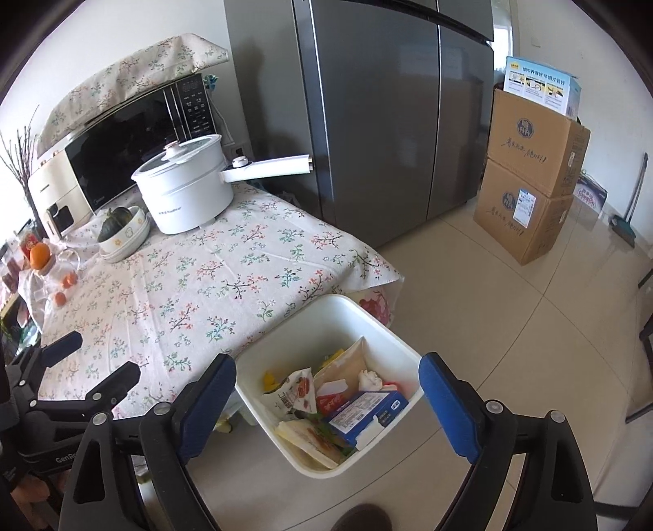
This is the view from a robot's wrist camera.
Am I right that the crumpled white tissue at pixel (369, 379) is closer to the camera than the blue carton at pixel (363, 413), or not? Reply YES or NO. NO
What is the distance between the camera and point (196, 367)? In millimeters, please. Somewhere near 288 mm.
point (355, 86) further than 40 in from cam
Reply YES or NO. NO
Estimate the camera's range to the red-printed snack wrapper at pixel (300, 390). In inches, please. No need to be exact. It's 15 in away.
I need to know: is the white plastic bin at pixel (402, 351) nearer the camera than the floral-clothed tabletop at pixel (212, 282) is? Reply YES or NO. YES
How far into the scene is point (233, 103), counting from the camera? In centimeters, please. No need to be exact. Its depth is about 76 cm.
